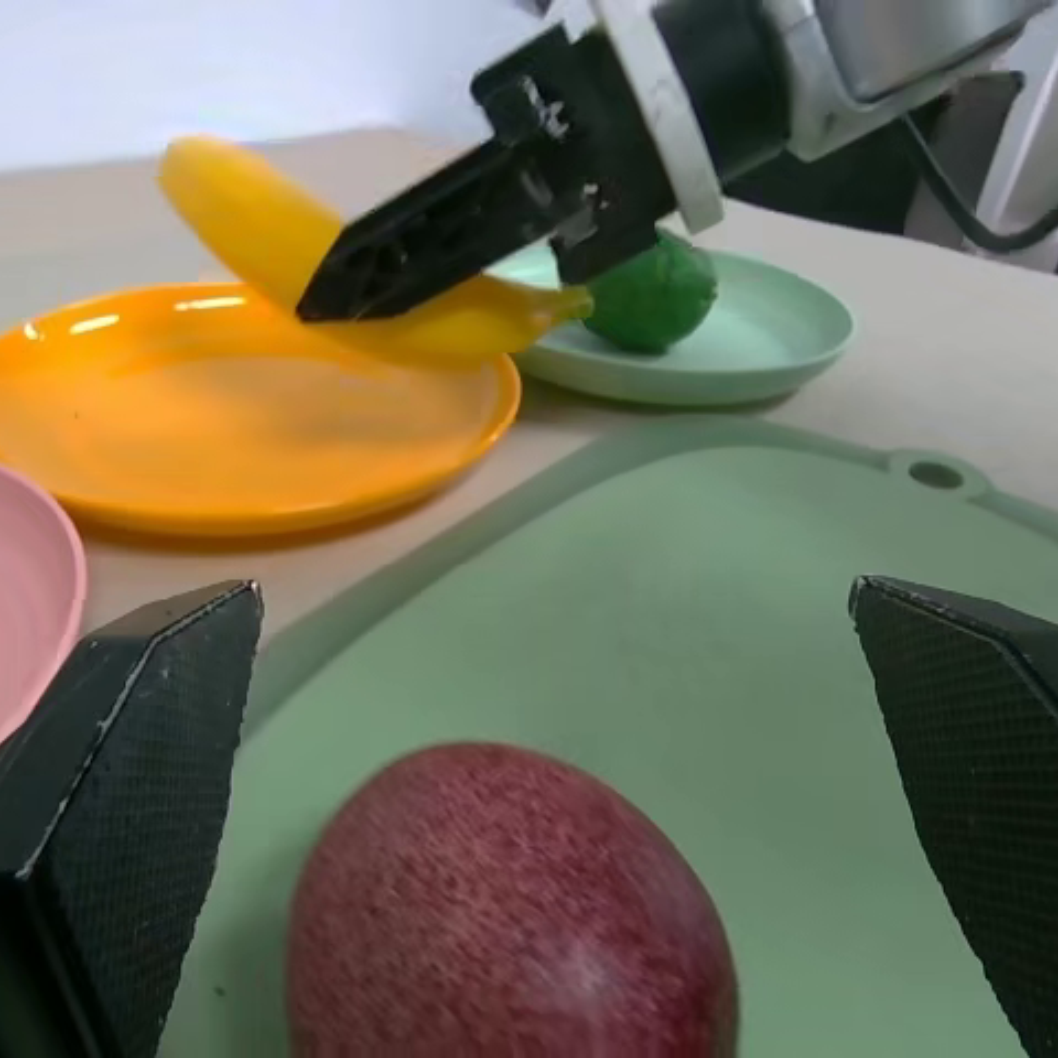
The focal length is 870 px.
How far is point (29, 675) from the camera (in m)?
0.193
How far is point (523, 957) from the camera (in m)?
0.099
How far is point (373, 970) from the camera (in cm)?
10.5
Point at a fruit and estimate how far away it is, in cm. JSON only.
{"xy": [492, 904], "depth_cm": 10.4}
